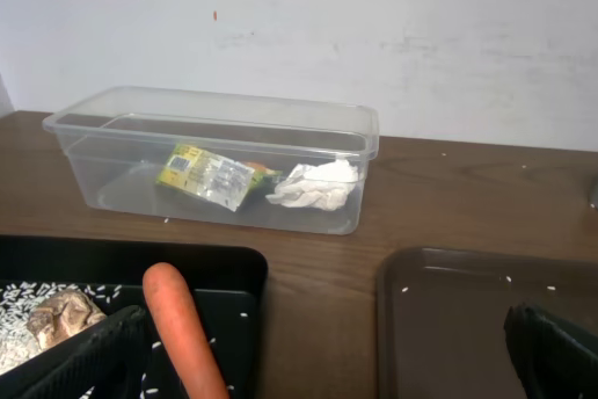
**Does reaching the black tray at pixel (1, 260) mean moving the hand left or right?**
Left.

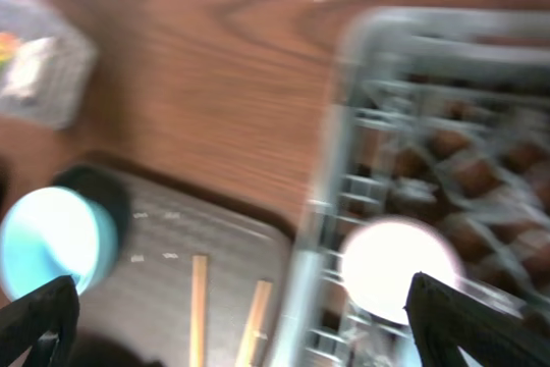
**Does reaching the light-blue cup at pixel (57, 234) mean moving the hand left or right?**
Left.

